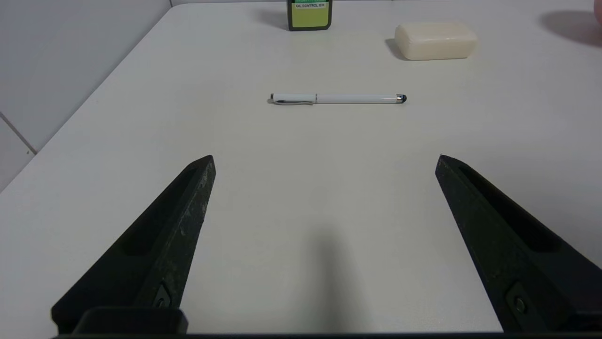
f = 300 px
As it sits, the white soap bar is 29 millimeters tall.
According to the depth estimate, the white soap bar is 361 millimeters from the camera.
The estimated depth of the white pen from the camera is 315 millimeters.
